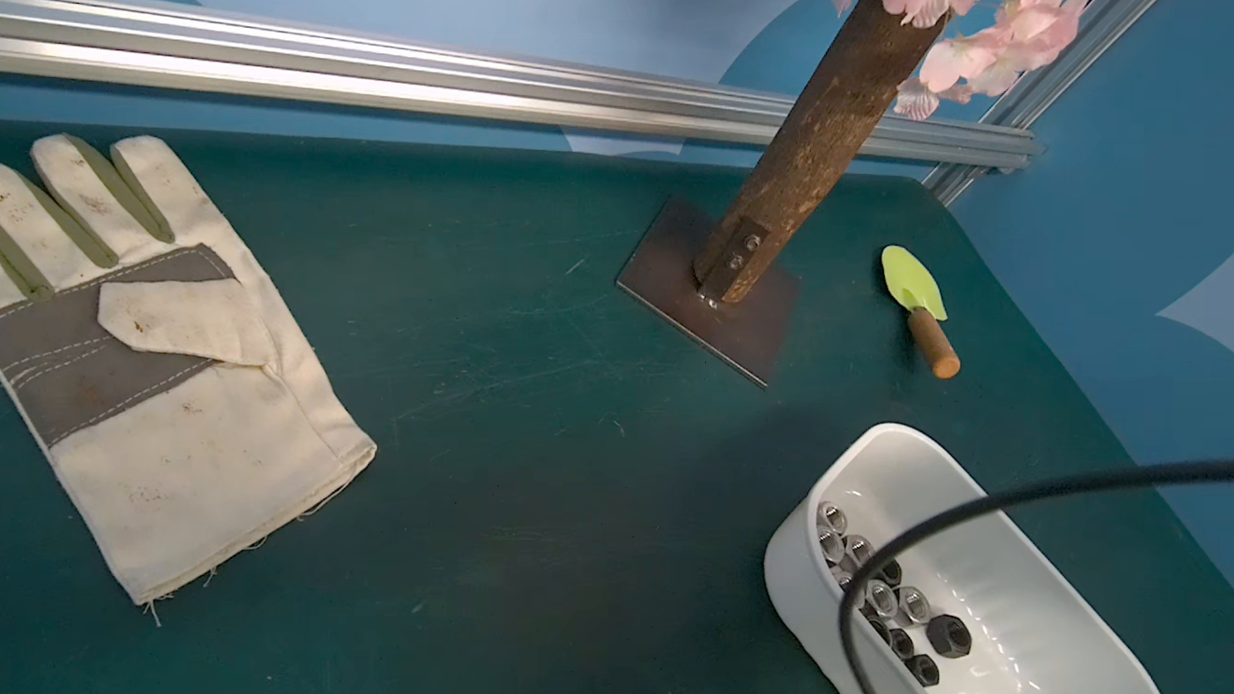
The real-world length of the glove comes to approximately 218 millimeters.
